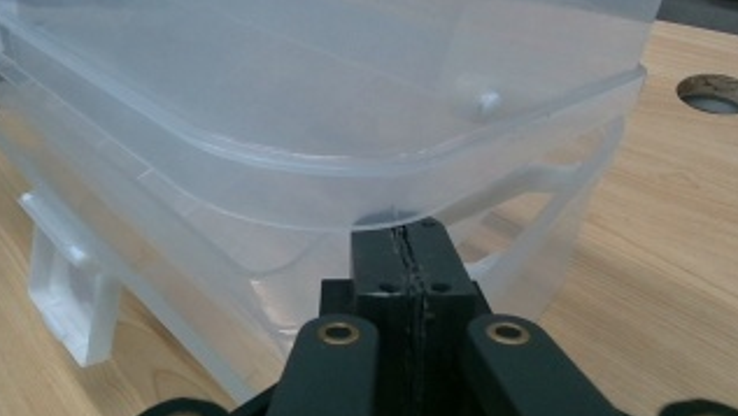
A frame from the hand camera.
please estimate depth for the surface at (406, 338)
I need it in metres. 0.082
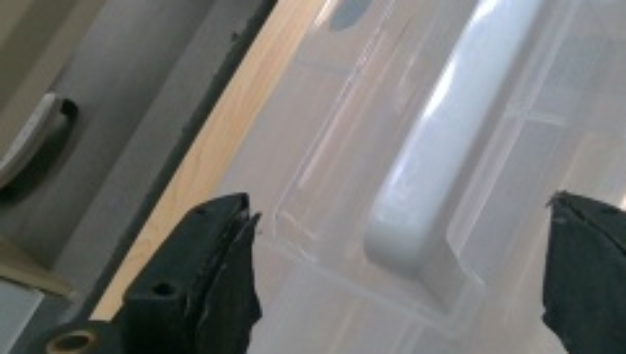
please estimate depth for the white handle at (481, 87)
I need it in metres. 0.105
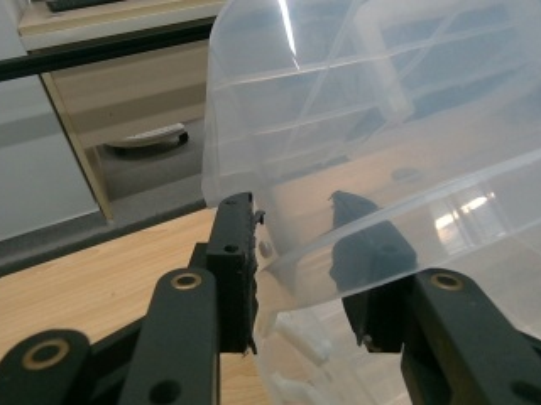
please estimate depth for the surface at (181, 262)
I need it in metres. 0.415
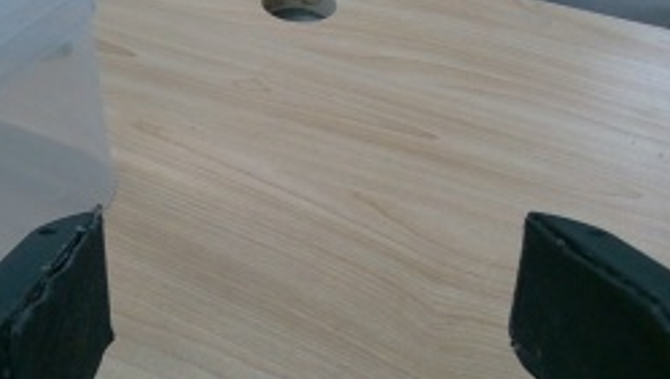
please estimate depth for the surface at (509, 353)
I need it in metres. 0.224
